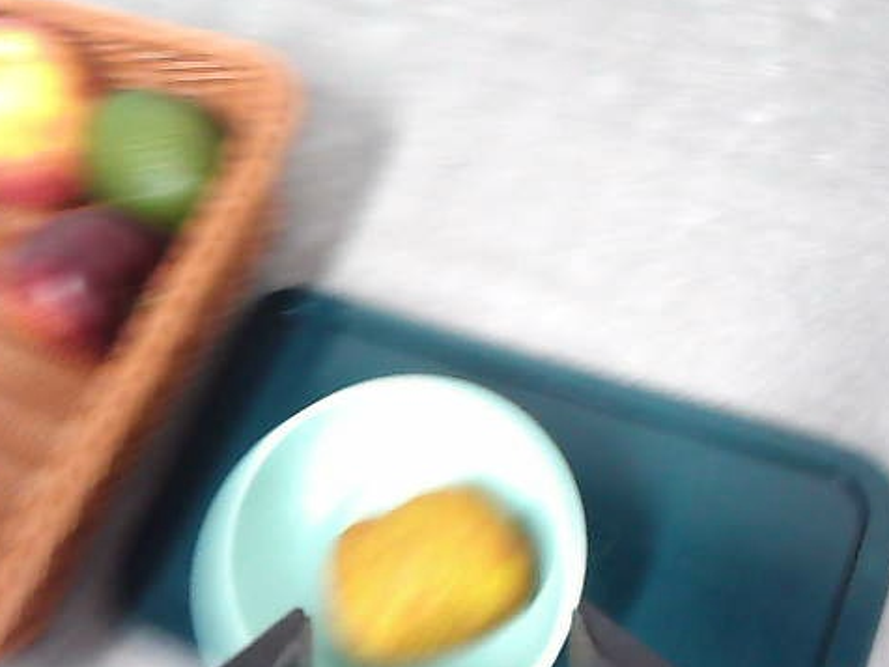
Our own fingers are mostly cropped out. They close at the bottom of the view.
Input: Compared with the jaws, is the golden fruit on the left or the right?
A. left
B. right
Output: A.
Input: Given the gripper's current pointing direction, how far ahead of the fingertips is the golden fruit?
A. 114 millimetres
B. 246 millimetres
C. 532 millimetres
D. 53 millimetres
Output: B.
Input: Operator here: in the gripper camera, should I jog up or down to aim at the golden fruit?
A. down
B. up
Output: B.
